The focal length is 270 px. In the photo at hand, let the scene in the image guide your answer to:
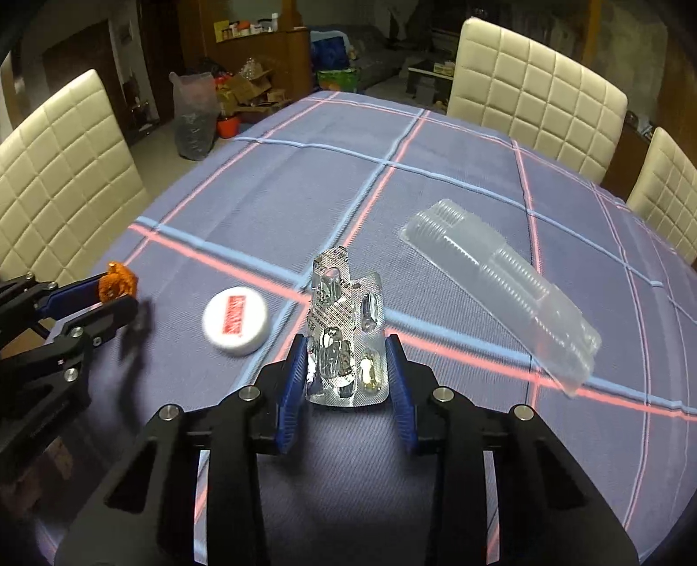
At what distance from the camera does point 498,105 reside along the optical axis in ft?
1.28

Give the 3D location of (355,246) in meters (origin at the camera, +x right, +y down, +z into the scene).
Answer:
(0.005, -0.025, 0.184)

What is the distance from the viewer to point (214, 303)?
0.14 metres

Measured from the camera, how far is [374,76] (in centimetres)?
267.9

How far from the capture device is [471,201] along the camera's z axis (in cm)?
22.1

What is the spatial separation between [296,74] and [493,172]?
6.821 feet

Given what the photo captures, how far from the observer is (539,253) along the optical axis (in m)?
0.19

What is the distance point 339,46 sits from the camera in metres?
1.78

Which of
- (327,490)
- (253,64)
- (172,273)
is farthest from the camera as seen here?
(253,64)

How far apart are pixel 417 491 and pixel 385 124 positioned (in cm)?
37.3

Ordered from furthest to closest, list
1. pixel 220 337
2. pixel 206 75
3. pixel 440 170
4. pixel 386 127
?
pixel 206 75 > pixel 386 127 > pixel 440 170 > pixel 220 337

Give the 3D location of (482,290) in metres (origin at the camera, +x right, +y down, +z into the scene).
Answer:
(0.084, 0.005, 0.156)

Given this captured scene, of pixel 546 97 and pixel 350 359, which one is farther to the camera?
pixel 546 97

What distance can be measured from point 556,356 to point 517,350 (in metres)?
0.03

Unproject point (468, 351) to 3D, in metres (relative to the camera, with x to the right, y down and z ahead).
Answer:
(0.069, 0.039, 0.142)

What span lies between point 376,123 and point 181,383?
0.35 meters

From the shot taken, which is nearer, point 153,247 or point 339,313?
point 339,313

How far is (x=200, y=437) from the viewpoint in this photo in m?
0.06

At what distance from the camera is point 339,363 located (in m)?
0.11

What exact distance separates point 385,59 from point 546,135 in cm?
370.1

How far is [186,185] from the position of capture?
0.755 ft

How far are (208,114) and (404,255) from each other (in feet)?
7.27

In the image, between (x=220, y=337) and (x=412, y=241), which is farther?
(x=412, y=241)
